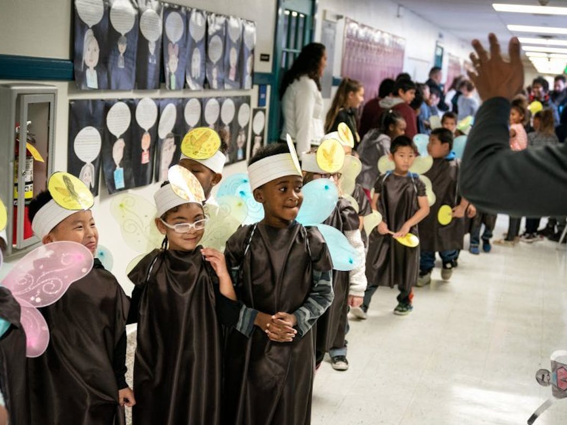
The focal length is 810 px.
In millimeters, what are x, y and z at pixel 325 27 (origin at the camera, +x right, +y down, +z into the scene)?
(432, -1909, 8331)

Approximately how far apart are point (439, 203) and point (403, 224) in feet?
3.66

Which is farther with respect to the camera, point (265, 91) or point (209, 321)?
point (265, 91)

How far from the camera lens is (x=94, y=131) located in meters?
3.97

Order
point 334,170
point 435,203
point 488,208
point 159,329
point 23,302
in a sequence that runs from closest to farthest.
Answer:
point 488,208 → point 23,302 → point 159,329 → point 334,170 → point 435,203

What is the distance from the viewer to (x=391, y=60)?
1226 centimetres

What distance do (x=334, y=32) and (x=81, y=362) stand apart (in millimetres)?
6896

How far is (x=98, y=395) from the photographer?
93.2 inches

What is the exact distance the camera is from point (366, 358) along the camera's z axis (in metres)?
4.50

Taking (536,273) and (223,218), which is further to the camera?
(536,273)

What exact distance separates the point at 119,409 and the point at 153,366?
16 cm

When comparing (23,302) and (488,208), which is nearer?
(488,208)

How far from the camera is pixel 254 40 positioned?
248 inches

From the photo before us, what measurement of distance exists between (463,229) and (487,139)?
5011 millimetres

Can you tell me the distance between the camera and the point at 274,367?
269cm

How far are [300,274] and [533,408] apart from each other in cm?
186

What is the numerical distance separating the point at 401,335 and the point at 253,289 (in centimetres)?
248

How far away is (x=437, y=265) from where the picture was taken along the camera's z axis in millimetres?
7101

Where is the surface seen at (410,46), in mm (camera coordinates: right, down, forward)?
(2175, -2857, 13857)

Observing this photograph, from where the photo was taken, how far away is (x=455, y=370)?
14.5 ft

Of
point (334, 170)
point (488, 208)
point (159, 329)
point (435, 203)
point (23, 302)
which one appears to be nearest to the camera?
point (488, 208)

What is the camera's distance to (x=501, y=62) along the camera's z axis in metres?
1.49

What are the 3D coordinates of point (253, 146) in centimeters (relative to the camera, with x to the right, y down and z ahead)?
(-24, -53, 655)
